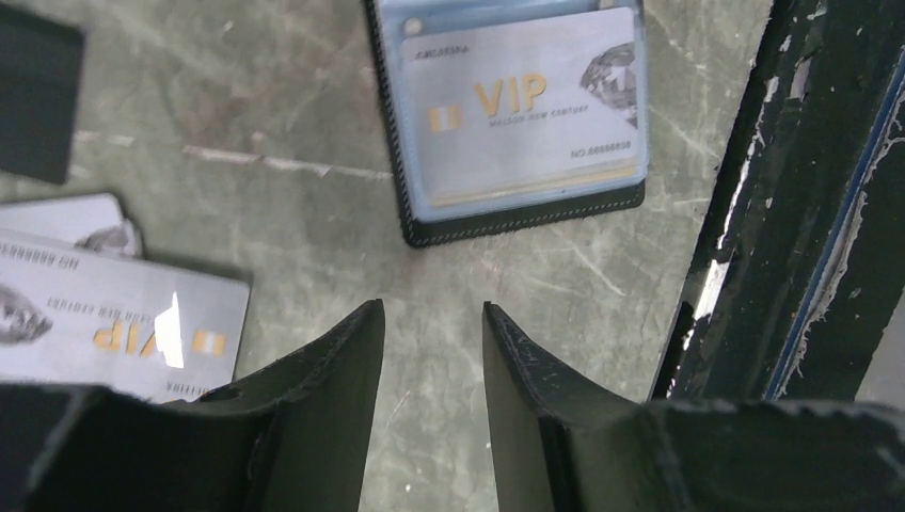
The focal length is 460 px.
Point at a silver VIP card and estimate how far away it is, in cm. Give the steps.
Pixel: (523, 88)
Opposite edges: (406, 123), (638, 95)
Span in pixels = sqrt((638 - 406)^2 + (123 - 95)^2) = 234 px
Physical span: about 8.9 cm
Depth = focal length * physical span / span in pixels = 460 * 8.9 / 234 = 17.5 cm
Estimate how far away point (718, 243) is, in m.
0.216
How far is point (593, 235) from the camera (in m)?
0.203
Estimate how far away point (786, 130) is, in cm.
20.3
